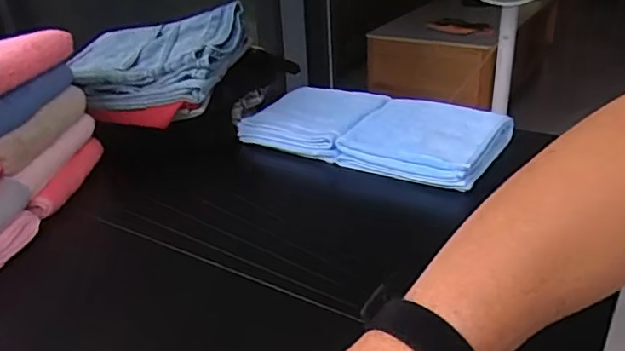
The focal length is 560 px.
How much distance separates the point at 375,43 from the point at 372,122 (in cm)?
168.5

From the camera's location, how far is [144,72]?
74.1 cm

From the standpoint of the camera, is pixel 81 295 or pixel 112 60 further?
pixel 112 60

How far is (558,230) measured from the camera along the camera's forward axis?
0.285 m

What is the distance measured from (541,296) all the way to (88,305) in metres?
0.594

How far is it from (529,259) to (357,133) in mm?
464

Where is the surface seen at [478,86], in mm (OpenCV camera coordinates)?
(528, -282, 1791)

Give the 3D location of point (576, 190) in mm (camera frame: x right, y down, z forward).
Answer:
(136, 8, 292)

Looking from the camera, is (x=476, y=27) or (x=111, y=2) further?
(x=476, y=27)

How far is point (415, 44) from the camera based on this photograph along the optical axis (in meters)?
2.359

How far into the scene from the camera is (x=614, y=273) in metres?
0.295

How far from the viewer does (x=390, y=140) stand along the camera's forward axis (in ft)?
2.343

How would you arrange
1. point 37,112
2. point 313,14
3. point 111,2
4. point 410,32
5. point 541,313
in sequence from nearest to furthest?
point 541,313
point 37,112
point 313,14
point 111,2
point 410,32

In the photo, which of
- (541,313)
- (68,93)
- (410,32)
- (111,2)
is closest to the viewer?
(541,313)

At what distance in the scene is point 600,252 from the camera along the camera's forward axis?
0.293 meters

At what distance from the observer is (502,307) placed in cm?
27.2

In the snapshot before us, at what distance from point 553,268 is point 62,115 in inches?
23.91

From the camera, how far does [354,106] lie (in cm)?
79.8

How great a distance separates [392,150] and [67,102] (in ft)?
1.358

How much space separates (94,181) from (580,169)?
60.5 centimetres

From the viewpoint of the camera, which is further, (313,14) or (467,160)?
(313,14)

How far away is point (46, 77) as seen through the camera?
2.186ft

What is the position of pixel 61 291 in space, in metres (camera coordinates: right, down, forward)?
(-0.309, 0.143, 0.692)
